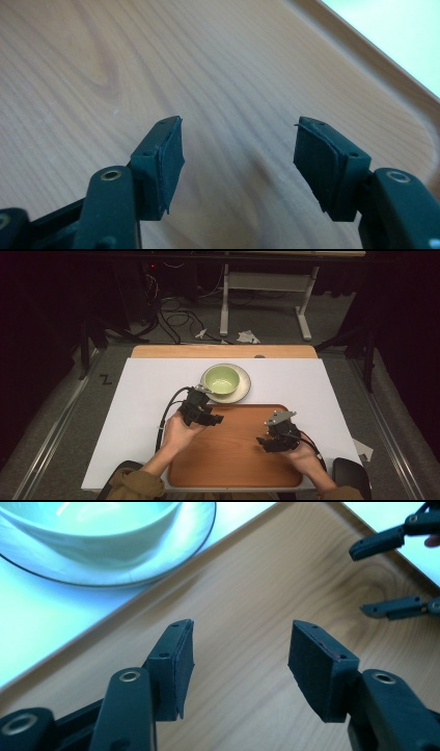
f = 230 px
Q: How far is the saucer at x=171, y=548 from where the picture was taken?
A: 199 millimetres
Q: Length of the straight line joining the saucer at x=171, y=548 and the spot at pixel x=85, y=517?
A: 79 millimetres
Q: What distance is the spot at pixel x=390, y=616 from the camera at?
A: 178 millimetres
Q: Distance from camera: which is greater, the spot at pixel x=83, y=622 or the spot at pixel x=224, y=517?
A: the spot at pixel x=224, y=517
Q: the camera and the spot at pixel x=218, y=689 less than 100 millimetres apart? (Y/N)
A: N
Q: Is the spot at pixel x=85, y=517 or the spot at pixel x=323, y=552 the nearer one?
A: the spot at pixel x=85, y=517
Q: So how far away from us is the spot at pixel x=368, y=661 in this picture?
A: 210 millimetres
